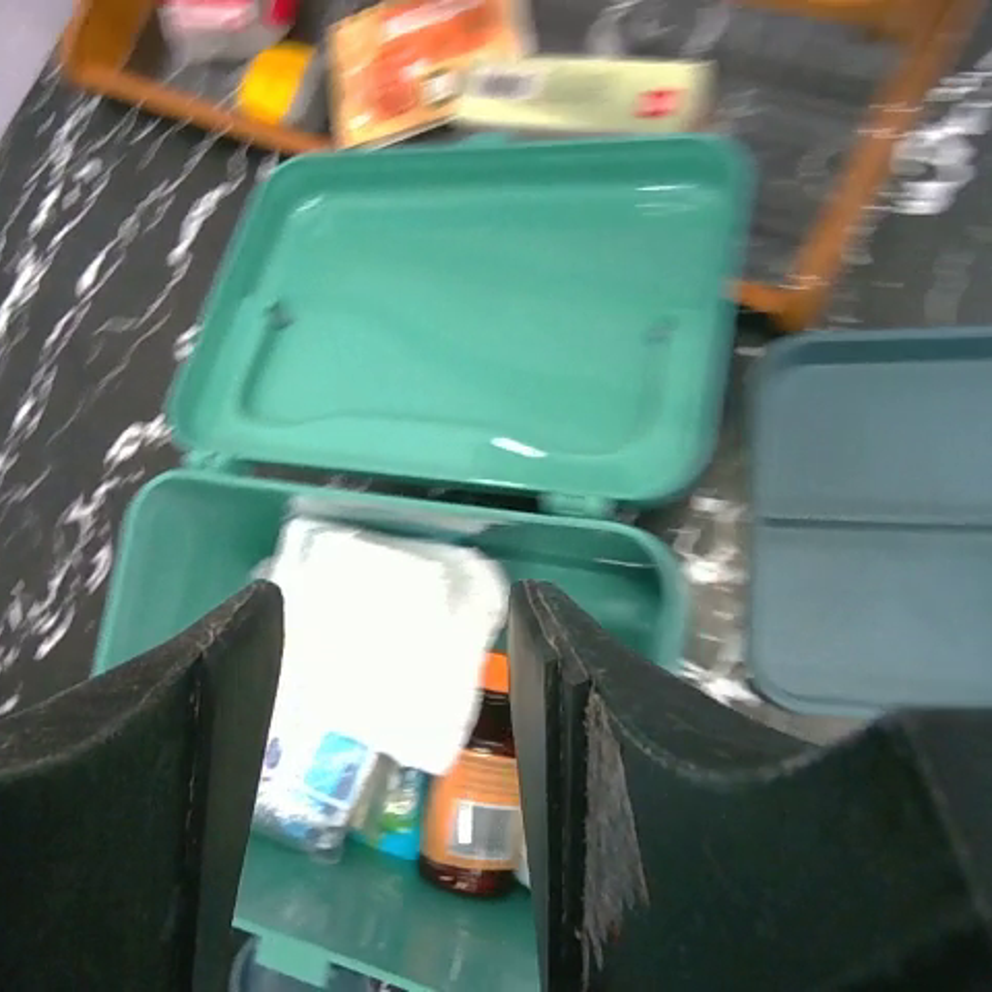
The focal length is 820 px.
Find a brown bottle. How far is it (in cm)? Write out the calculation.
Location: (470, 825)
Opposite edges: (463, 893), (497, 654)
Apparent size = sqrt((497 - 463)^2 + (893 - 654)^2) = 241 px
Actual size ≈ 9.8 cm
Distance from the camera = focal length * actual size / apparent size = 820 * 9.8 / 241 = 33.3 cm
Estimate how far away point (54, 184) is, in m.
0.555
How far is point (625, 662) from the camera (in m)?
0.100
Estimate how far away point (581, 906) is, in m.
0.082
